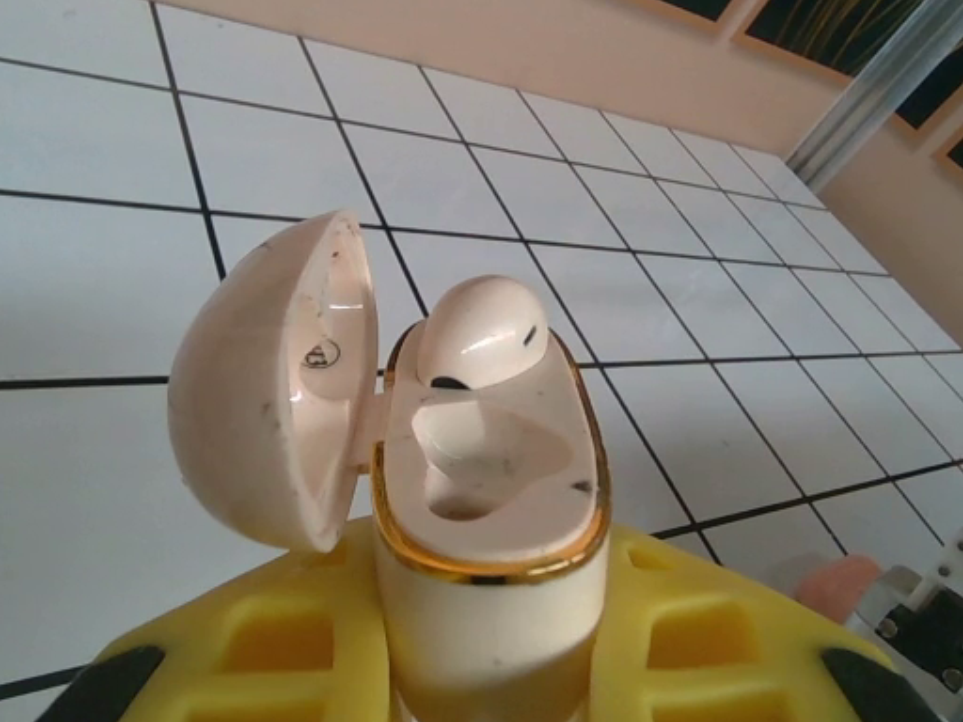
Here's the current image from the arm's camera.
- If the robot picked up the lid, would it need to carry it left or right to reach the cream earbud?
- right
- In the robot's view, is the cream earbud wider than 3 cm?
- no
